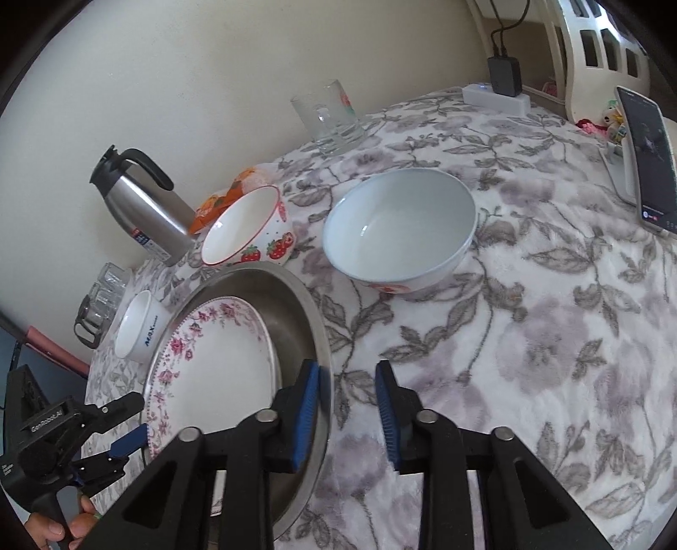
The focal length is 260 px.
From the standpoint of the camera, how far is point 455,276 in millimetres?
187

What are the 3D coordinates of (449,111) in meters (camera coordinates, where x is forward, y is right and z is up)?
(0.317, 0.173, 0.303)

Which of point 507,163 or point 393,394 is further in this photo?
point 507,163

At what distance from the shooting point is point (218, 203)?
1.289ft

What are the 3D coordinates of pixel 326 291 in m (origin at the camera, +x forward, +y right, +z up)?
(0.234, -0.016, 0.006)

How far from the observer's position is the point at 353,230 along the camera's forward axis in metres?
0.209

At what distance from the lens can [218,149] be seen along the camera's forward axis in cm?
44.8

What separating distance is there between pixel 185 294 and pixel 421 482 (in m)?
0.389

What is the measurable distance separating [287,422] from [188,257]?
0.449 meters

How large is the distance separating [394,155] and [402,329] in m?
0.241

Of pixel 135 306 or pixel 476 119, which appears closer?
pixel 476 119

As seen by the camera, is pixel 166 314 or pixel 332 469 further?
pixel 166 314

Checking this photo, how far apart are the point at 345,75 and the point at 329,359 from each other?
20.93 inches

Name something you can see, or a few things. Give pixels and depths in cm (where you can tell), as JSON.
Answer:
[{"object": "pale bowl", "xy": [402, 229], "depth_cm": 20.2}, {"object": "steel basin", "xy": [296, 322]}, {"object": "floral plate", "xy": [220, 364], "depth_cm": 21.1}]

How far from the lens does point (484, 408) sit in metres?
0.134

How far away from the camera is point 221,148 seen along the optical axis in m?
0.449

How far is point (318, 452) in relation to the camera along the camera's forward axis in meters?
0.108

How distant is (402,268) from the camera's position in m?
0.190
